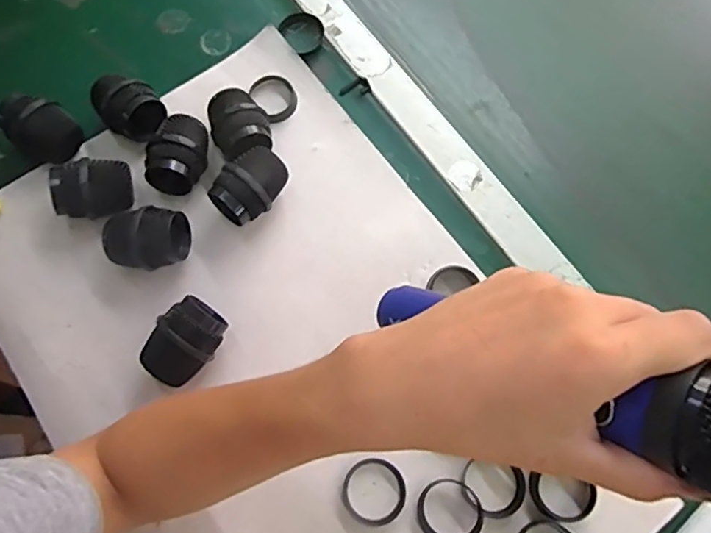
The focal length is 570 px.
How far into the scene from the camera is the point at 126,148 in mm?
502

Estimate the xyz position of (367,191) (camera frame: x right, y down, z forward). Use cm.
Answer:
(1.0, -6.5, 48.7)

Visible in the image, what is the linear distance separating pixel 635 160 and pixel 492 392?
41.3cm

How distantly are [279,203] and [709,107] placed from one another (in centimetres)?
43.4

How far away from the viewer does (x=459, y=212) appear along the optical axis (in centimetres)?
48.7

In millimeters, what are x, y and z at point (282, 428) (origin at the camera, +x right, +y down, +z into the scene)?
(-33, 73, 261)

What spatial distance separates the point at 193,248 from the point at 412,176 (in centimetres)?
19.7

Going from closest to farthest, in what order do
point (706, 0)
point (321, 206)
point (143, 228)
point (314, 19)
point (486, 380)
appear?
point (486, 380) → point (143, 228) → point (321, 206) → point (314, 19) → point (706, 0)

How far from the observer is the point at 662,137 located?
21.92 inches

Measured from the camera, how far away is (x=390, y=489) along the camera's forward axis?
0.426 metres

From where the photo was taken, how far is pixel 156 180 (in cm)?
44.9

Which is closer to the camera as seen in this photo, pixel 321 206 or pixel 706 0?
pixel 321 206

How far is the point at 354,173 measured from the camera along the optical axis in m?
0.491

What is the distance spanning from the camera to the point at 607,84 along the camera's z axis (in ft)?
1.840

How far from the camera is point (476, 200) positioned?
49.1 cm

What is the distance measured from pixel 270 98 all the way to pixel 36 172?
0.211 metres

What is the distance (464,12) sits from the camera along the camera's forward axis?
0.569m

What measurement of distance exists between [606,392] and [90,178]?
0.388 m

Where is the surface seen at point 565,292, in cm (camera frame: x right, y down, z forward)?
(7.8, 0.9, 21.7)

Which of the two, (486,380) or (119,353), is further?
(119,353)

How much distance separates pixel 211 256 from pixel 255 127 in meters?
0.112

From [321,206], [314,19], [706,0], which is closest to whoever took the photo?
[321,206]

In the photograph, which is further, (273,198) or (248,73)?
(248,73)
